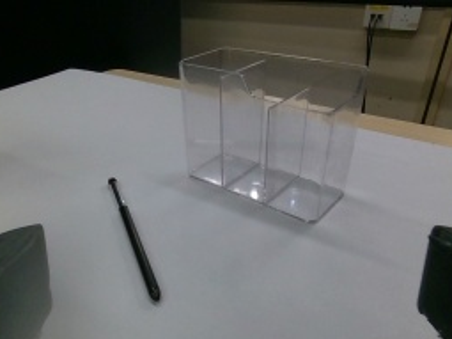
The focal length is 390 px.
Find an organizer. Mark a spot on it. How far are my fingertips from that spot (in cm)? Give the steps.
Where the fingertips would meet: pixel (229, 234), depth ≈ 11.2 cm
Organizer: pixel (272, 103), depth ≈ 25.7 cm
Forward = object depth - fingertip depth = 25.7 - 11.2 = 14.5 cm
Right of the fingertips ≈ 4.0 cm
Down from the fingertips ≈ -7.9 cm
Distance = √(forward² + right² + down²) = √(14.5² + 4.0² + (-7.9)²) = 17.0 cm
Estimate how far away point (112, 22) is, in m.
1.14
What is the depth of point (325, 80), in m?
0.28
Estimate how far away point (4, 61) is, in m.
0.89
